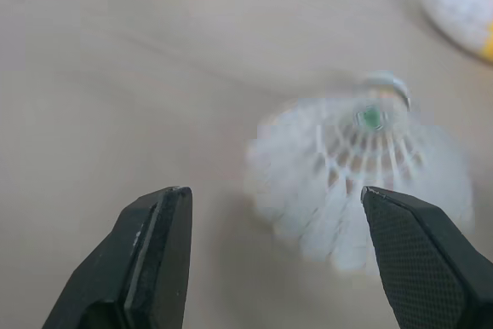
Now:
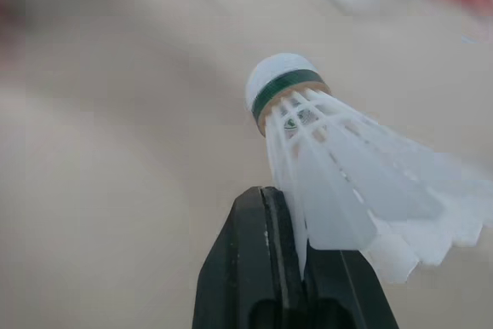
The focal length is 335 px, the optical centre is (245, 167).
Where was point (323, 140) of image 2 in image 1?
moved
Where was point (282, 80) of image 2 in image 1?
moved
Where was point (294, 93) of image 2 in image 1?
moved
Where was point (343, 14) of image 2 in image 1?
[223, 53]
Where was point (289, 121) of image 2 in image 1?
moved
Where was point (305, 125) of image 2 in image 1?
moved
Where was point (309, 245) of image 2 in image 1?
moved
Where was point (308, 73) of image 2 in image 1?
moved
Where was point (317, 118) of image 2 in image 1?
moved
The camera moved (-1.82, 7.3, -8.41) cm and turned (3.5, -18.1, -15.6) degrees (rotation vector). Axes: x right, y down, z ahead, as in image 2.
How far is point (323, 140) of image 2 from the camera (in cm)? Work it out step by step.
Match in image 1: it moved, so can't triangulate
Depth: about 8.1 cm
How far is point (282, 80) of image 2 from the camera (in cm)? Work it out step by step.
Match in image 1: it moved, so can't triangulate
Depth: about 9.9 cm
